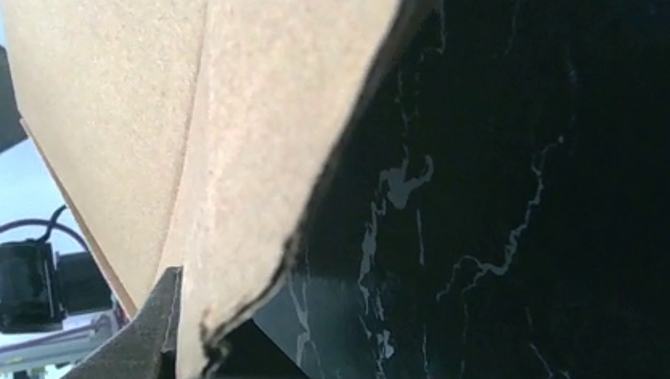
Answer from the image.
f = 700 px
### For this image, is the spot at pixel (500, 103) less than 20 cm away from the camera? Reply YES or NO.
YES.

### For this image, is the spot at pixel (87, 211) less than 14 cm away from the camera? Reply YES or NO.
NO.

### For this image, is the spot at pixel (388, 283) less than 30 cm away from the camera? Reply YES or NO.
YES.

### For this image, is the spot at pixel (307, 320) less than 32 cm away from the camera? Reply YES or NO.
YES.

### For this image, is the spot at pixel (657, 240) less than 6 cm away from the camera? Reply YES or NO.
NO.

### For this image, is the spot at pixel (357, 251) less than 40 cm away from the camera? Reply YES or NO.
YES.

